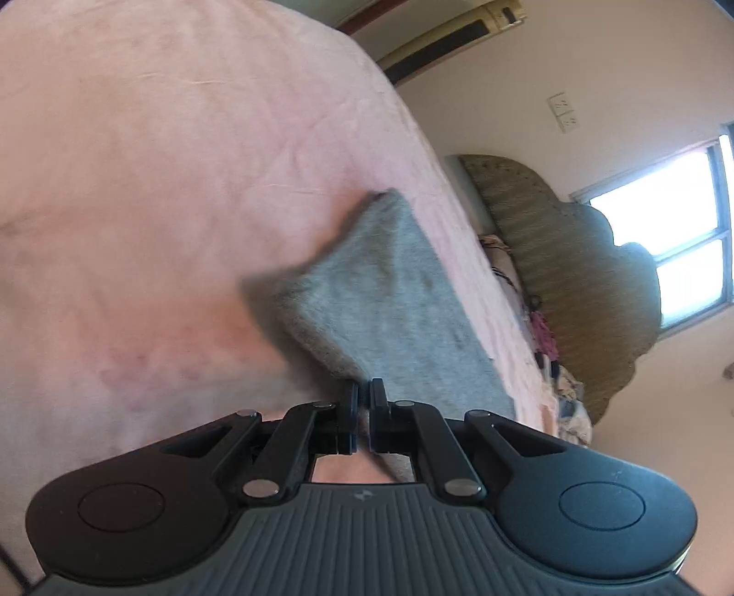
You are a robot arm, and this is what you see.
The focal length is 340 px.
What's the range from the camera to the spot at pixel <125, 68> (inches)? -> around 4.6 in
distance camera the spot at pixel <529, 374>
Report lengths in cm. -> around 75.4 cm
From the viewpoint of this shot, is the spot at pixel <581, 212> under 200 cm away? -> yes
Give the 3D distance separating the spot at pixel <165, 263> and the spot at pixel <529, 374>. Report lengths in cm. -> around 81.9 cm
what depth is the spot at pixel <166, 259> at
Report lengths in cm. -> around 12.4 cm
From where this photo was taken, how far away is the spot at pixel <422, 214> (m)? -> around 0.443 m
